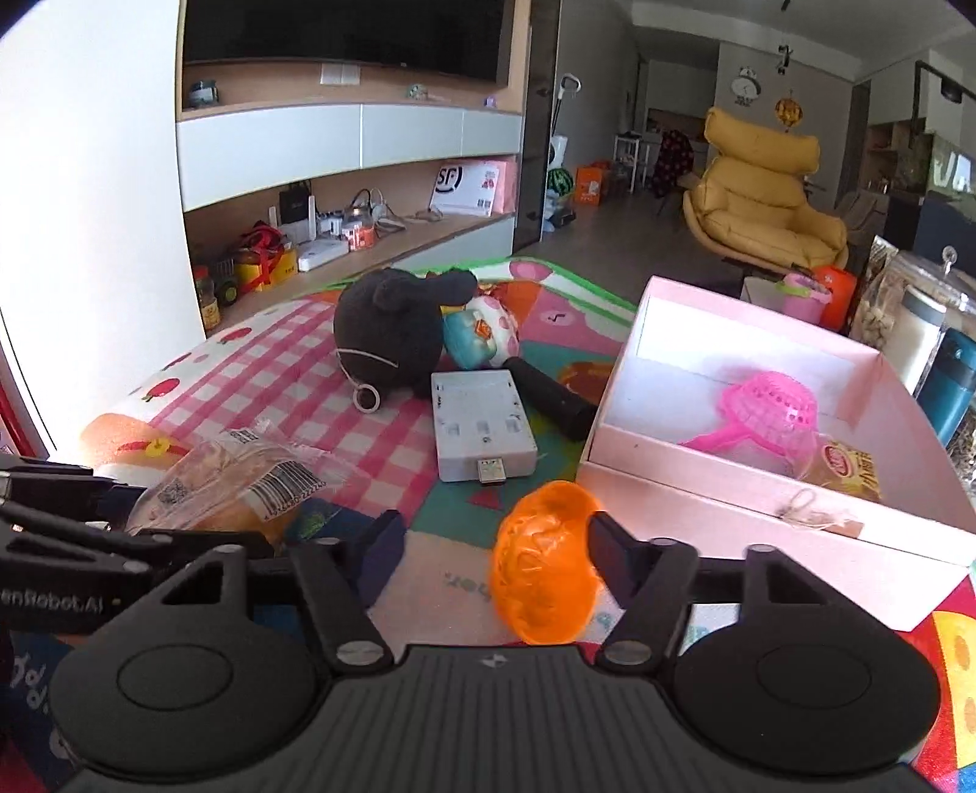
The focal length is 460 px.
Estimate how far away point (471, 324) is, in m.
0.270
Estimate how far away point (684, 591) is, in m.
0.072
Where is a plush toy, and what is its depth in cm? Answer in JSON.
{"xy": [388, 326], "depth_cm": 23.6}
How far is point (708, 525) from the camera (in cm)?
15.1
